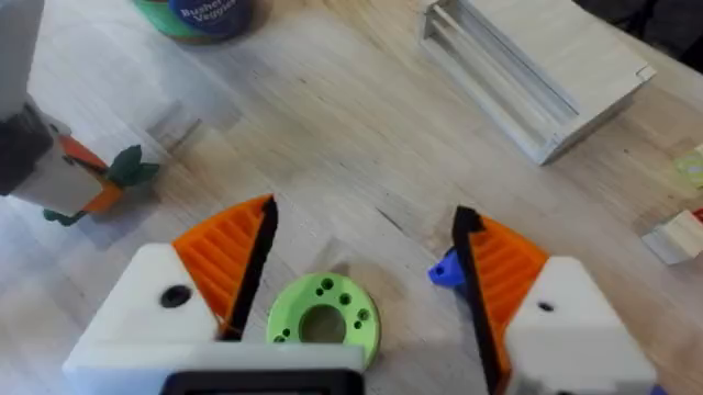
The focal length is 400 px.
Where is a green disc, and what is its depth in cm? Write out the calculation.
Location: (321, 291)
Edge pixels: (275, 300), (379, 327)
Apparent size = sqrt((379 - 275)**2 + (327 - 300)**2) = 107 px
Real size ~ 8.6 cm
Distance = focal length * real size / apparent size = 400 * 8.6 / 107 = 32.1 cm
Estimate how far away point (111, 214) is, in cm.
37.8
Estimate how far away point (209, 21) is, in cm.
40.3
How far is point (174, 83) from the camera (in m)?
0.427
